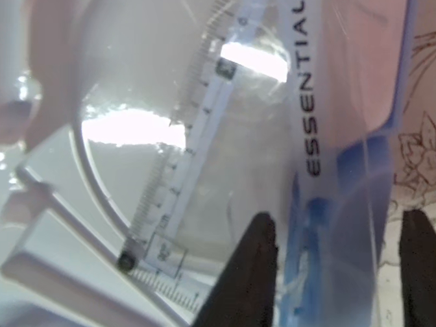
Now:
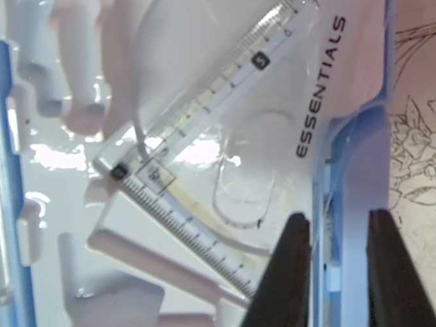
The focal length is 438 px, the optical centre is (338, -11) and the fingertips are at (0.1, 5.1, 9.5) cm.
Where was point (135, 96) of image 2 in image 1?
[75, 94]
